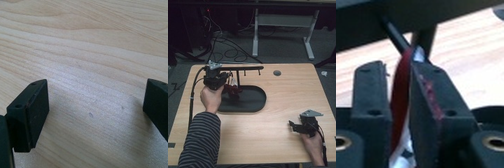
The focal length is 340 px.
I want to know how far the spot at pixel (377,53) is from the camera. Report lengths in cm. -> I'd say 37.5 centimeters.
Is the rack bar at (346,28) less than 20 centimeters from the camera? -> yep
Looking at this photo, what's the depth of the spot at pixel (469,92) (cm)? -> That's 35.9 centimeters.
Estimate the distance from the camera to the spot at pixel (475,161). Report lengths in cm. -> About 7.1 centimeters.
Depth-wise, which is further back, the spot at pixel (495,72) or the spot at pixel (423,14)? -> The farther one is the spot at pixel (495,72).
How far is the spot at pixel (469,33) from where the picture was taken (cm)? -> 41.6 centimeters.
